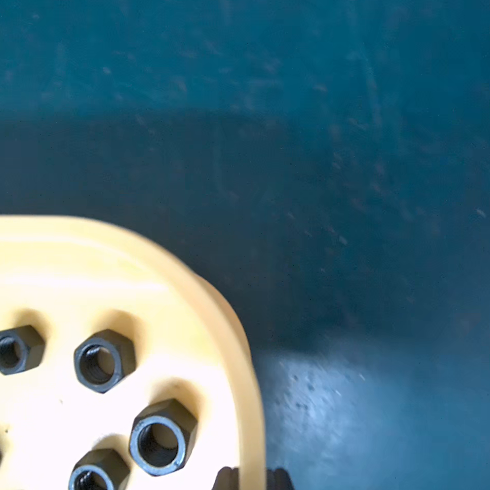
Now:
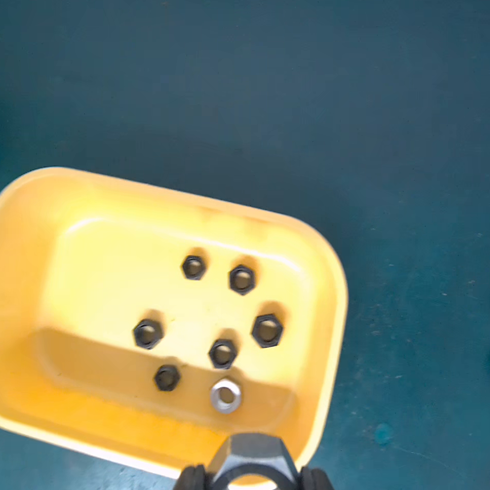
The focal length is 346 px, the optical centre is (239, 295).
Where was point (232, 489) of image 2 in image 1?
moved
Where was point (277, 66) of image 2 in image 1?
out of view
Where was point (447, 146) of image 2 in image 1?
out of view
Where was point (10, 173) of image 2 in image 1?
out of view
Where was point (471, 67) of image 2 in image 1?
out of view
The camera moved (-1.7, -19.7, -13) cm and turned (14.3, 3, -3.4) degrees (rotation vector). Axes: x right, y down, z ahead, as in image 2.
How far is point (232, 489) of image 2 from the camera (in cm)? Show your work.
Same point in image 1: it moved, so can't triangulate
Depth: about 9.1 cm
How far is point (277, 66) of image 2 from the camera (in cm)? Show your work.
Same point in image 1: out of view, so can't triangulate
Depth: about 29.8 cm
